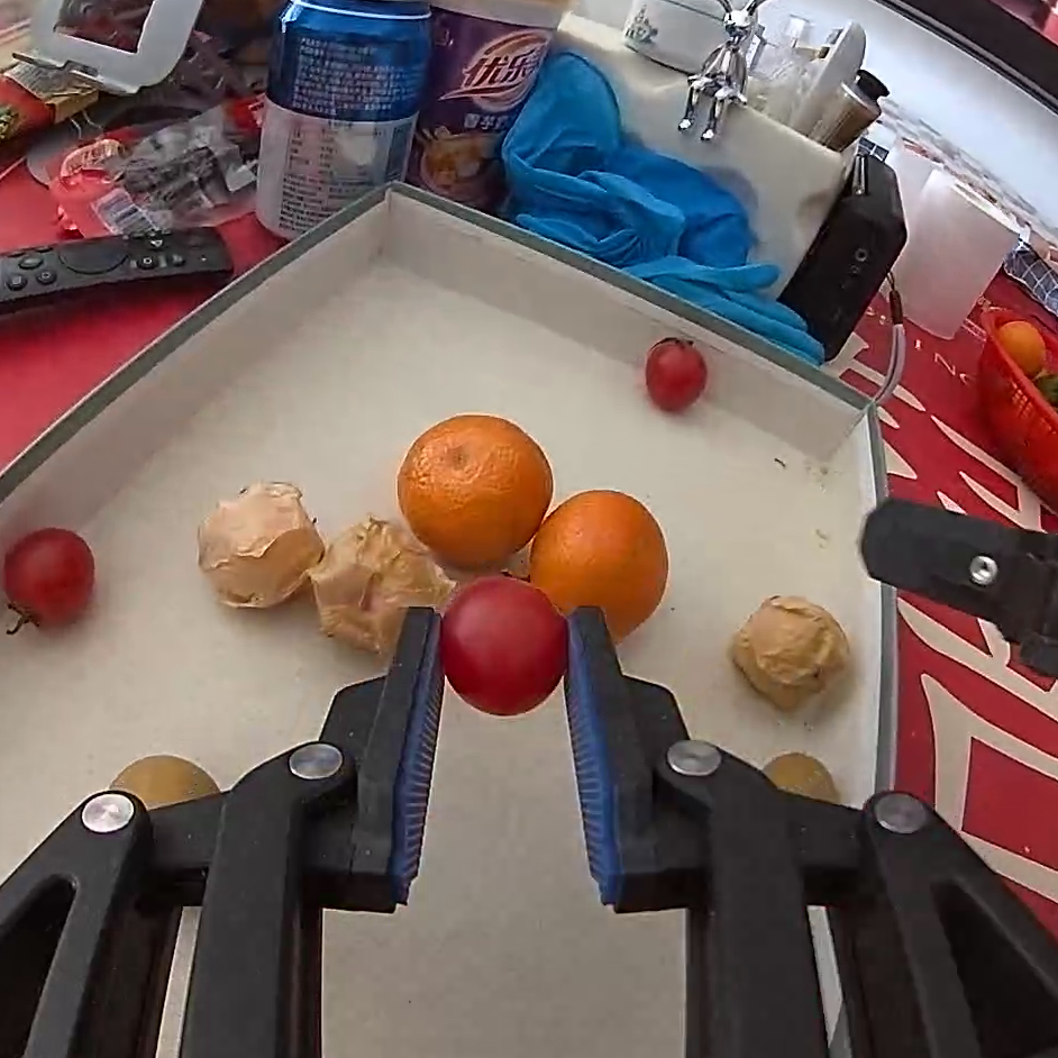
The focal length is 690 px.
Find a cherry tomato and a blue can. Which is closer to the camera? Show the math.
Cherry tomato: at (501, 629), depth ≈ 10.3 cm
Blue can: at (350, 46), depth ≈ 21.0 cm
Compare the depths: 10.3 < 21.0
Closer to the camera: cherry tomato
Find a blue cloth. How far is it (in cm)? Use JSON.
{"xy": [587, 188], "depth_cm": 27.4}
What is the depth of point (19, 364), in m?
0.189
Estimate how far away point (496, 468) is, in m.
0.160
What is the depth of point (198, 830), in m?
0.065
